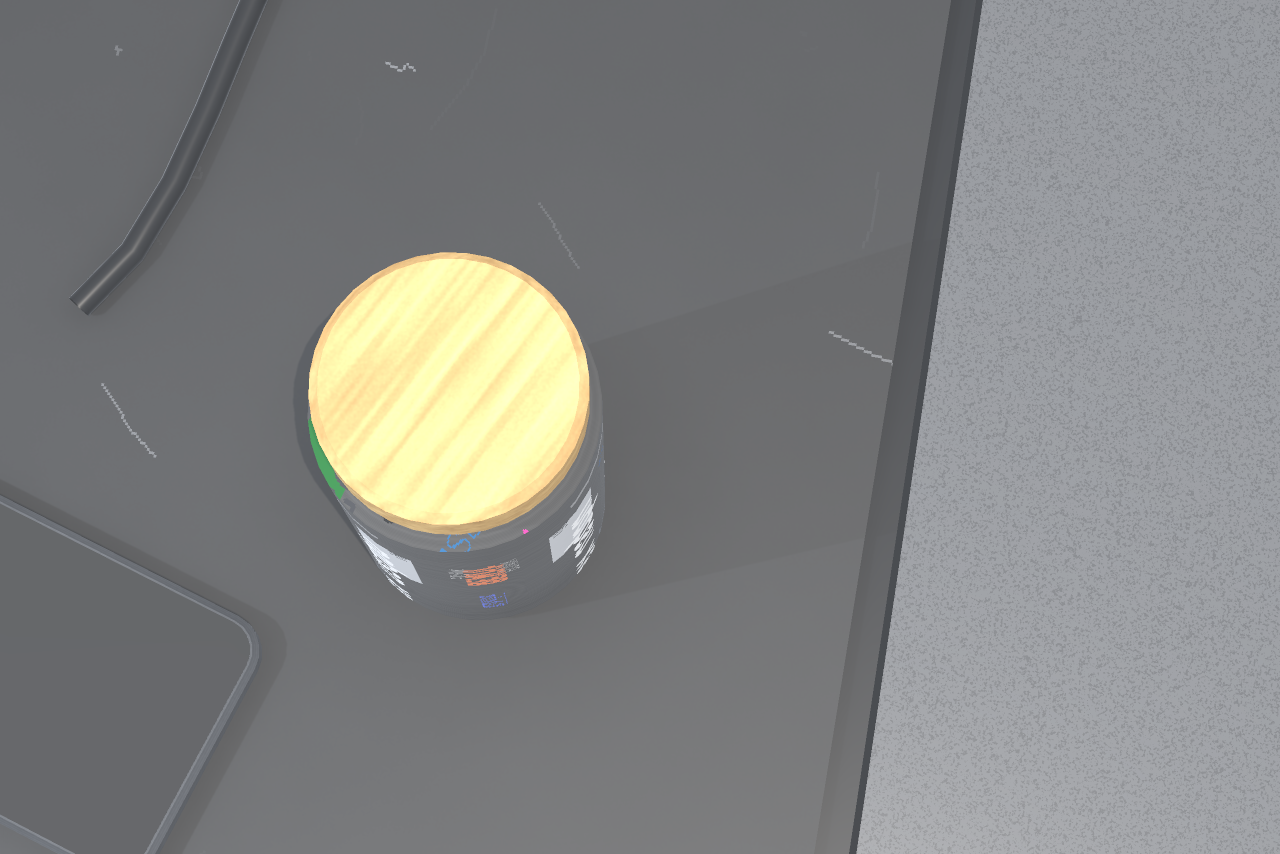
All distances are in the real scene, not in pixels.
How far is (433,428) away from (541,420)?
0.022 m

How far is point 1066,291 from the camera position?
1305mm

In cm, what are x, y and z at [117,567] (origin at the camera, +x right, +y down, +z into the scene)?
(-13.1, 3.5, 59.3)

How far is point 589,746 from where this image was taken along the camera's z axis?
592 millimetres

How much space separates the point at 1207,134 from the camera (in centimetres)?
132.6

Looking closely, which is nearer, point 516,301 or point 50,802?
point 516,301

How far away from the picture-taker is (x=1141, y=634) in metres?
1.263

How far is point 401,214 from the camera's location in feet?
2.045

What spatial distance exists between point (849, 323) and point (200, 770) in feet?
0.659

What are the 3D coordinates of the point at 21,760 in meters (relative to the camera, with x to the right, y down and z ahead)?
(-0.152, 0.082, 0.582)

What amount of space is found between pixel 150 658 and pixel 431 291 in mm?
153

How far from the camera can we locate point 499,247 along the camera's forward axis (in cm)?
62.2

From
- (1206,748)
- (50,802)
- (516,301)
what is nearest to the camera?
(516,301)

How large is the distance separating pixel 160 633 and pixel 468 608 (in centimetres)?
8.0

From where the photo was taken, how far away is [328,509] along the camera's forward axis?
1.987 feet

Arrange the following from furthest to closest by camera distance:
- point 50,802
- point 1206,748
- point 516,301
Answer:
point 1206,748 → point 50,802 → point 516,301

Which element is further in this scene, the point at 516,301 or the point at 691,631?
the point at 691,631

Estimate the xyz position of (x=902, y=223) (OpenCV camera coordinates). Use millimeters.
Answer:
(69, -54, 624)

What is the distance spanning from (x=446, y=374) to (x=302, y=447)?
134 mm

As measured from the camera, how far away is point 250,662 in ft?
1.931

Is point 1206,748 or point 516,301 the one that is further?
point 1206,748

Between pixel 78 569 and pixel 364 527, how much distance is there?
4.71 inches

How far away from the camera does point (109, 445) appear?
609 mm
